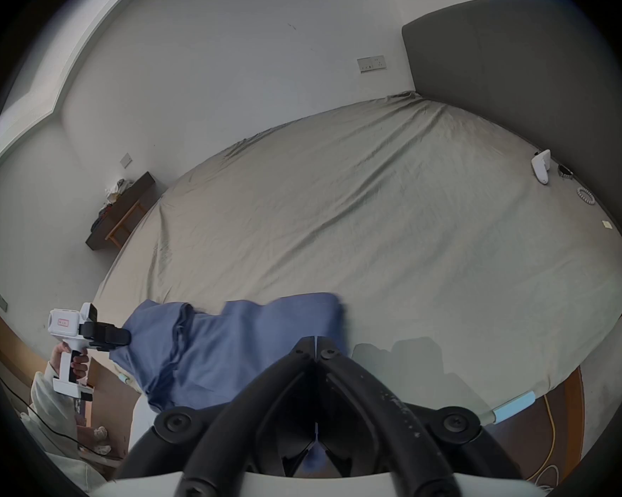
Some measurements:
Q: If I'm looking through this camera, how far away is point 238,330 (cm)? No need to be exact. Say it as you would aloud.
A: twenty-two centimetres
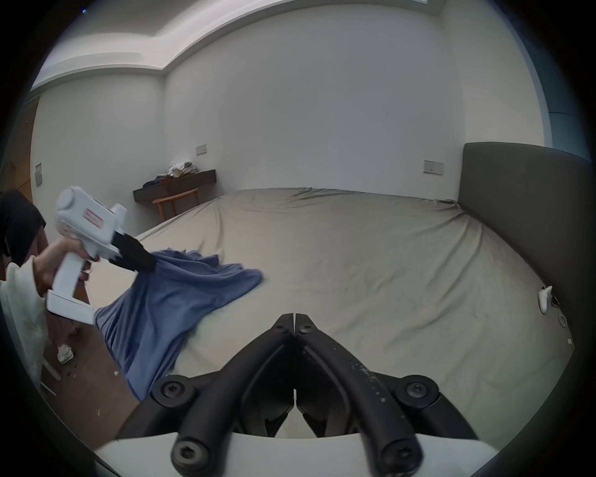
Q: If I'm looking through this camera, how far away is point 387,102 (cm)? No need to be exact. Say it as you would aloud.
A: ninety-two centimetres
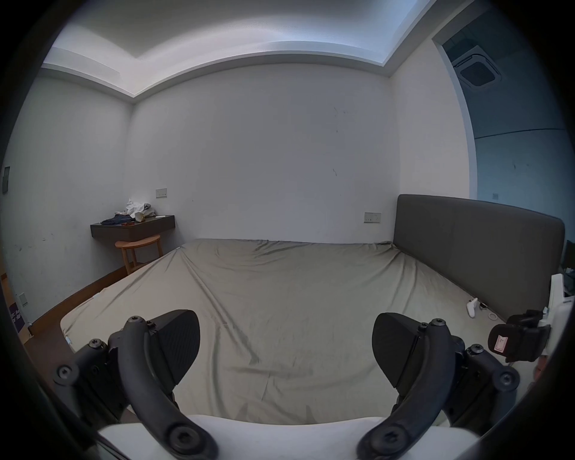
Q: If I'm looking through this camera, how far away is point 306,191 (cm)? No need to be exact. Say it as you would aloud.
A: one hundred forty-seven centimetres
